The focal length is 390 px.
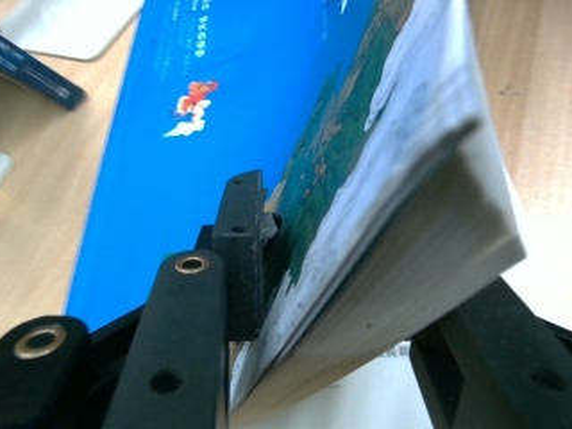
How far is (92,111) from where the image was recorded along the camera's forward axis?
0.242m

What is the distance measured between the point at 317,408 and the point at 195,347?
9.8 centimetres

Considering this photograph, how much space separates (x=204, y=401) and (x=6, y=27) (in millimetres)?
392

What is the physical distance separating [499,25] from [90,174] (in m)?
0.240

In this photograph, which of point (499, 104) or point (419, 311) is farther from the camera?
point (499, 104)

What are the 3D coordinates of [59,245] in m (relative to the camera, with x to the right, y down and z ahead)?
(-0.116, 0.016, 0.194)

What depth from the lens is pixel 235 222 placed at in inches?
3.39

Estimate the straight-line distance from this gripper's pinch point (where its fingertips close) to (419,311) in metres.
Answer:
0.051

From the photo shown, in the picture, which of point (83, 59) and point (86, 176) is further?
point (83, 59)

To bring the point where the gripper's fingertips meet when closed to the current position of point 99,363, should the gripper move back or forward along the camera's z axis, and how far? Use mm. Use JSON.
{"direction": "back", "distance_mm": 46}

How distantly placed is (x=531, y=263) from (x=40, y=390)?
15.9 cm

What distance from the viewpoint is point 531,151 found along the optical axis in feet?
0.559

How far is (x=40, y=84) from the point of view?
0.728ft

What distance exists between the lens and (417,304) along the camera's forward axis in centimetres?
6.3

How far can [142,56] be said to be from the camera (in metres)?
0.206

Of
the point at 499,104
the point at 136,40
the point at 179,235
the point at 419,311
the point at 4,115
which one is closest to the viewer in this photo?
the point at 419,311

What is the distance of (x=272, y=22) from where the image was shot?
202 millimetres

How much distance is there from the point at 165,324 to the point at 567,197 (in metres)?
0.166

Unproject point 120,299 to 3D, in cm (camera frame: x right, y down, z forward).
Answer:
(-6.7, 3.5, 15.5)

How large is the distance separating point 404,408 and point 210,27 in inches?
7.93

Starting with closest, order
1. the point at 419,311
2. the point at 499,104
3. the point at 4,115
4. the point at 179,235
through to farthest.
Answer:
1. the point at 419,311
2. the point at 179,235
3. the point at 499,104
4. the point at 4,115

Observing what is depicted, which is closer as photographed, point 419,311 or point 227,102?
point 419,311

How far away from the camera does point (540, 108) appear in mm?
180

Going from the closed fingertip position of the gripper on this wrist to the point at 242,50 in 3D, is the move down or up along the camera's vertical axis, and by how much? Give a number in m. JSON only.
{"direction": "up", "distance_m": 0.091}

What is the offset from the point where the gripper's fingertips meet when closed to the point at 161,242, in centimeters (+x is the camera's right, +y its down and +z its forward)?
(-6.0, 0.5, 4.9)

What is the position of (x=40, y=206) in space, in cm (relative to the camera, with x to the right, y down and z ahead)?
(-13.7, -0.4, 21.0)

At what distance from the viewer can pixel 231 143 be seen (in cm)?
17.6
